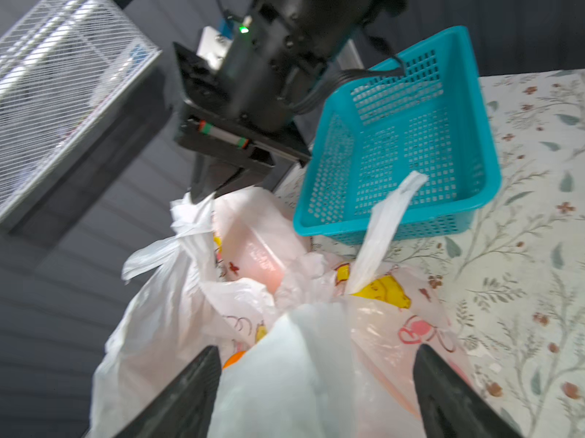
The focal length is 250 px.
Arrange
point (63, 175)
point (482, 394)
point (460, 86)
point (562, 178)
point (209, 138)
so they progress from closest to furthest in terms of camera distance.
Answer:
1. point (209, 138)
2. point (482, 394)
3. point (562, 178)
4. point (460, 86)
5. point (63, 175)

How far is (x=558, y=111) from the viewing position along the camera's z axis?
31.0 centimetres

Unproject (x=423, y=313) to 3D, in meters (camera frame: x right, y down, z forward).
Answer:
(0.125, 0.084, 0.221)

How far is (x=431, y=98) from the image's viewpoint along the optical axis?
0.460 m

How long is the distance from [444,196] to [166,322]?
1.305 ft

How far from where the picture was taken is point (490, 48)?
41.7 centimetres

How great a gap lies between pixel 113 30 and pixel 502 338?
60.1cm

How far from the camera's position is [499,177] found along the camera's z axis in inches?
8.57

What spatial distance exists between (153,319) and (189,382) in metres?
0.226

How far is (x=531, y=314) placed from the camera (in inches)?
9.12

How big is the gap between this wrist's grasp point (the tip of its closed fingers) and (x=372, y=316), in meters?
0.118

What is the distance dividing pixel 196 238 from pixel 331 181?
28.5cm

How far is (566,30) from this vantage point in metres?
0.329

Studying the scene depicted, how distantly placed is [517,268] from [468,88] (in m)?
0.218

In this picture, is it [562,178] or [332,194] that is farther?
[332,194]

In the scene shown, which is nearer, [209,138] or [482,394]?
[209,138]

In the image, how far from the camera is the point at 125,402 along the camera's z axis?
225 millimetres

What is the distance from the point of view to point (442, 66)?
41.6 centimetres

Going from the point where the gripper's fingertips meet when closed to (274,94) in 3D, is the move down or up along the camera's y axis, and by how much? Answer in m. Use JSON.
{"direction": "up", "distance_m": 0.120}

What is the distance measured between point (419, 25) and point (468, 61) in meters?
0.231

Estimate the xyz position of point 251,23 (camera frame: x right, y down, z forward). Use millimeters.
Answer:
(-21, -99, 136)

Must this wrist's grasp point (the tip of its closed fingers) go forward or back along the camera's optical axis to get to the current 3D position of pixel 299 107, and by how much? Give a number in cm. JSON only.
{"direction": "forward", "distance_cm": 6.1}

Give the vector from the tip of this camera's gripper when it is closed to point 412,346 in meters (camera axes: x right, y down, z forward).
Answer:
(0.085, 0.043, 0.089)

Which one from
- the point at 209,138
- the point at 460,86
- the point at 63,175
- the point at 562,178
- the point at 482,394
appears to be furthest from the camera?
the point at 63,175

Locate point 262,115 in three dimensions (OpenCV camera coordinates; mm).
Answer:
(-18, -61, 158)

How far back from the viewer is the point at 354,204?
0.459m

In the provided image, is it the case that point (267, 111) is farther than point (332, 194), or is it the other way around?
point (332, 194)
